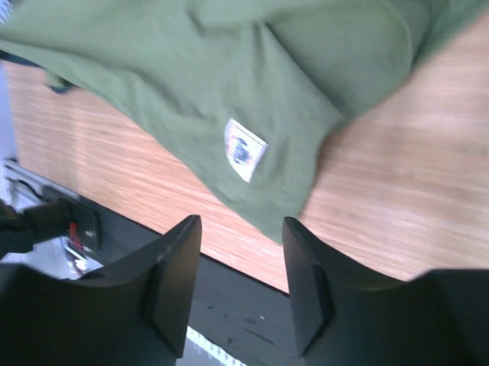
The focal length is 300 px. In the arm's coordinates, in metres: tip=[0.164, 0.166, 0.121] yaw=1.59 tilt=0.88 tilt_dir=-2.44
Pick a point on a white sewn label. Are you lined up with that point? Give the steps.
White sewn label: pixel (245, 148)
Spot straight below the gripper: (328, 179)
Error right in the image: about -0.080 m
Error up in the image: about 0.020 m
Image right, in the arm's axes = (cos(yaw), sin(yaw)) = (cos(1.59), sin(1.59)) = (-0.019, 1.000)
Image up, in the arm's axes = (-sin(yaw), cos(yaw)) = (-1.000, -0.019)
Move = error right * image right + error up * image up = -0.080 * (-0.019, 1.000) + 0.020 * (-1.000, -0.019) = (-0.018, -0.080) m
Goal = tip + move = (0.164, 0.166) + (-0.018, -0.080) = (0.146, 0.086) m
Length of the move = sqrt((-0.018)^2 + (-0.080)^2) = 0.082 m
Lined up (within 0.02 m)? 0.082 >= 0.02, so no
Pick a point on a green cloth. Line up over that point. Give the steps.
Green cloth: pixel (291, 69)
Spot straight below the gripper: (328, 179)
Error right in the image: about -0.034 m
Error up in the image: about 0.086 m
Image right, in the arm's axes = (cos(yaw), sin(yaw)) = (cos(1.59), sin(1.59)) = (-0.019, 1.000)
Image up, in the arm's axes = (-sin(yaw), cos(yaw)) = (-1.000, -0.019)
Move = error right * image right + error up * image up = -0.034 * (-0.019, 1.000) + 0.086 * (-1.000, -0.019) = (-0.085, -0.036) m
Goal = tip + move = (0.164, 0.166) + (-0.085, -0.036) = (0.079, 0.130) m
Length of the move = sqrt((-0.085)^2 + (-0.036)^2) = 0.092 m
Lined up before moving (within 0.02 m)? 0.092 >= 0.02, so no
